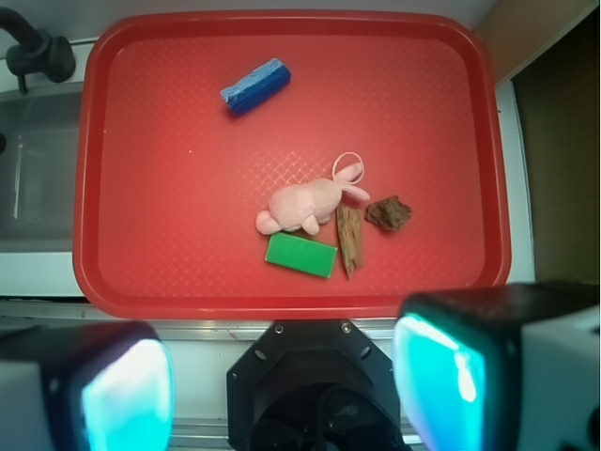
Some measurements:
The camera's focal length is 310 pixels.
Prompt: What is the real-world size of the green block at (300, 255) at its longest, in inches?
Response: About 2.5 inches

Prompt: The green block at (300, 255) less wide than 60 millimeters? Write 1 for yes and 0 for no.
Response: 1

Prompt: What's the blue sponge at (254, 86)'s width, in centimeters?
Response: About 2.9 centimeters

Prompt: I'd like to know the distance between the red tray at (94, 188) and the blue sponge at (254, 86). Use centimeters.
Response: About 18.7 centimeters

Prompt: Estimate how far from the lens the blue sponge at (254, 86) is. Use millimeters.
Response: About 295 millimeters

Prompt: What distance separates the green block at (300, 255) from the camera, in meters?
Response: About 0.292 meters

